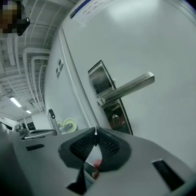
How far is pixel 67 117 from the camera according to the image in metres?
0.57

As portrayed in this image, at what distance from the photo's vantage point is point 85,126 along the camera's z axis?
0.38 metres

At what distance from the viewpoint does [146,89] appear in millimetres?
124

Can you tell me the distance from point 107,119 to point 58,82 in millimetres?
631

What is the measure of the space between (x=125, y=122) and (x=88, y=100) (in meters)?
0.19

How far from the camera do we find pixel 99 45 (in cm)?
17.0

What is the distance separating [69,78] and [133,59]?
36.1 cm

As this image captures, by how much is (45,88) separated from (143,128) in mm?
2082

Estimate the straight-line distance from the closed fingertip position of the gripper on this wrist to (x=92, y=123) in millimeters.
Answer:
213

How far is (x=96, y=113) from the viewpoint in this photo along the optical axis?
9.54 inches

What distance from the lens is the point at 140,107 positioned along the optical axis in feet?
0.47

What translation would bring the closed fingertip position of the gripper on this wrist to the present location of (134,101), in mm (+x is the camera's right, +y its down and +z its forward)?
(112, -44, 43)

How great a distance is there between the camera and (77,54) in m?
0.24

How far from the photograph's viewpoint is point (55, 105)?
2.666 ft

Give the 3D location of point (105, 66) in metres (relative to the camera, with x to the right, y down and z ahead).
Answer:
(0.023, -0.104, 0.178)

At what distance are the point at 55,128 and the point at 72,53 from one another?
1.497ft

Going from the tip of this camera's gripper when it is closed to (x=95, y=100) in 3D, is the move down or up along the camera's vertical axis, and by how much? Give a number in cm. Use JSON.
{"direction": "up", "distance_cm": 4.5}

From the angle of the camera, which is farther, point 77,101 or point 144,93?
point 77,101

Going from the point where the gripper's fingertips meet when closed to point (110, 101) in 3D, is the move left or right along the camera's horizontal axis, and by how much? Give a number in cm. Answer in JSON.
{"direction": "right", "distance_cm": 3.5}

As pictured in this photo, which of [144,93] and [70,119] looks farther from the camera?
[70,119]

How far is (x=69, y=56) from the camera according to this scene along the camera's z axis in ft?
1.01

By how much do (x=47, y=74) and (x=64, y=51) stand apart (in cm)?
93.7

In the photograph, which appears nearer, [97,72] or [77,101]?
[97,72]

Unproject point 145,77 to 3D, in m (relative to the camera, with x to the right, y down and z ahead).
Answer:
(0.075, -0.033, 0.073)

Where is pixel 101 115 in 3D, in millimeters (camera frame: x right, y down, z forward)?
(15, 68, 227)

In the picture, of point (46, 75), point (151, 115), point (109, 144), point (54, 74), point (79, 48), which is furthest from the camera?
point (46, 75)

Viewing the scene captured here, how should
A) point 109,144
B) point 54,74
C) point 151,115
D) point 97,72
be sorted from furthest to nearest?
point 54,74
point 97,72
point 151,115
point 109,144
